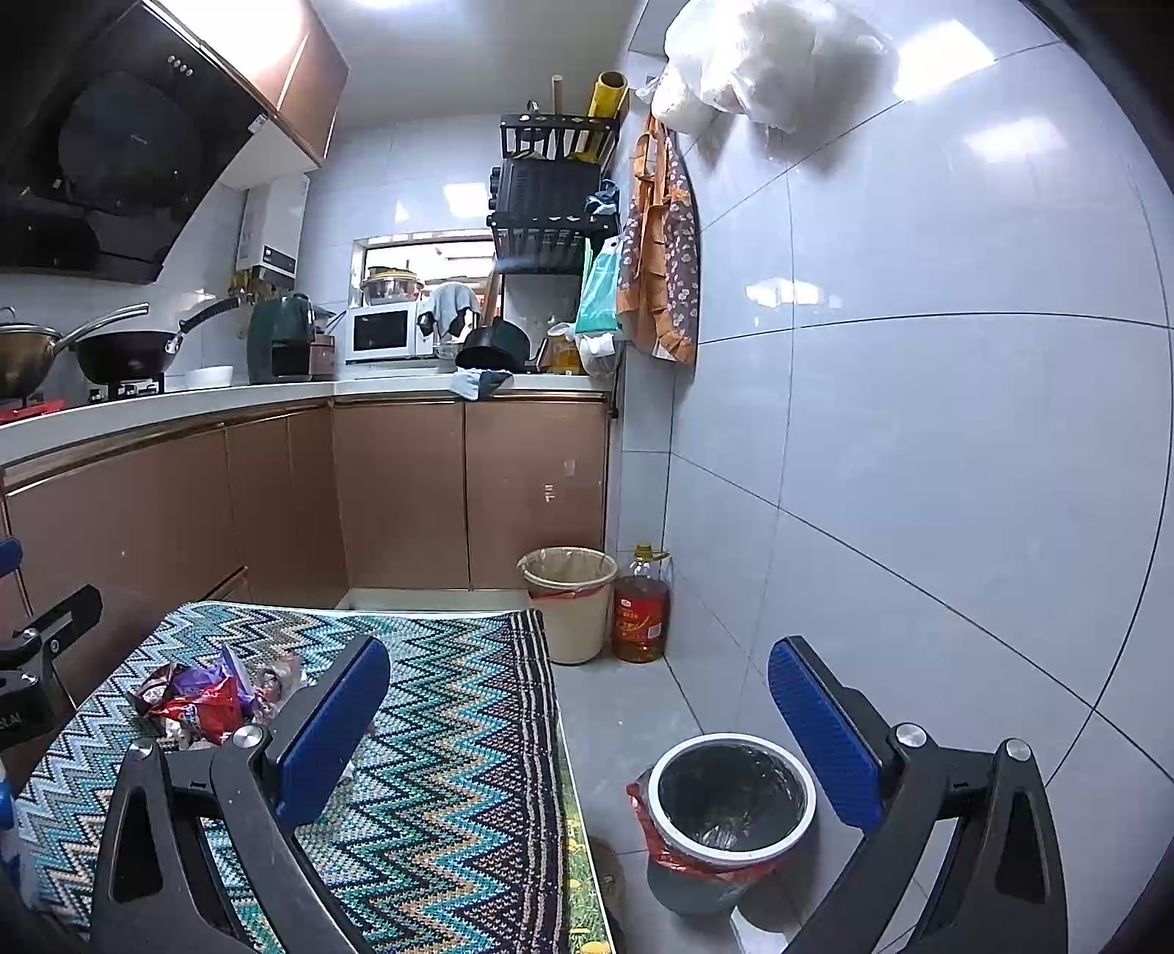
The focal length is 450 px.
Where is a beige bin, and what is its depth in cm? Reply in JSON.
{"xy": [571, 602], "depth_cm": 119.3}
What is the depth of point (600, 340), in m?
1.110
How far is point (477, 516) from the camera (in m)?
1.450
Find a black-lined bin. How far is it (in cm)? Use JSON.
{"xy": [732, 797], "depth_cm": 63.1}
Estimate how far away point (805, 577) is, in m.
0.635
